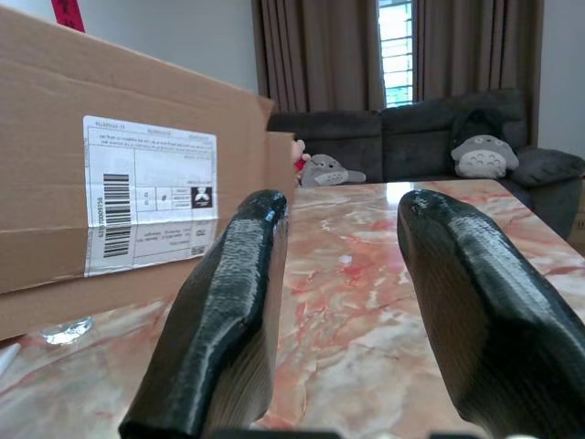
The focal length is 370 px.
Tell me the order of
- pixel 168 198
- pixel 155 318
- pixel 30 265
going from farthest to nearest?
pixel 155 318, pixel 168 198, pixel 30 265

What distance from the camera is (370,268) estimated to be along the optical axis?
0.481m

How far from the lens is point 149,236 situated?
0.233m

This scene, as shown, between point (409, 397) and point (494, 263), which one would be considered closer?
point (494, 263)

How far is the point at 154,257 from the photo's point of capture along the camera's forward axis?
0.237 metres

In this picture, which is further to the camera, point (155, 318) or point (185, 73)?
point (155, 318)

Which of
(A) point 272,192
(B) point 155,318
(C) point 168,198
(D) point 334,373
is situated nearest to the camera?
(A) point 272,192

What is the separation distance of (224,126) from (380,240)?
36.6 cm

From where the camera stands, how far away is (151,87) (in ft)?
0.756

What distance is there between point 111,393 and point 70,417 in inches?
1.23

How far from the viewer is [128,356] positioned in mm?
361

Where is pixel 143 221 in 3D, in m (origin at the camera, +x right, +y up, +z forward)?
(-0.091, -0.006, 0.229)

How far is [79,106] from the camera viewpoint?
200 millimetres

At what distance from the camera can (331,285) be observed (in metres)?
0.450

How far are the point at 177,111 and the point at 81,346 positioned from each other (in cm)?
29.2

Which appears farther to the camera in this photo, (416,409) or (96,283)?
(416,409)

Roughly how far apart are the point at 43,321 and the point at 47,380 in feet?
0.654

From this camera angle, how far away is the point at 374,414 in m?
0.261

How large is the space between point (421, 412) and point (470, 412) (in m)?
0.223

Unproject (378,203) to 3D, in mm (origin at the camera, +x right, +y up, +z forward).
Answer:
(185, 20, 774)

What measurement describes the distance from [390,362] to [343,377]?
0.142 ft

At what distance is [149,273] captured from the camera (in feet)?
0.772

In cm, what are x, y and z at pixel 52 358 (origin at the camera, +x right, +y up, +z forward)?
(-24.3, -14.8, 37.6)
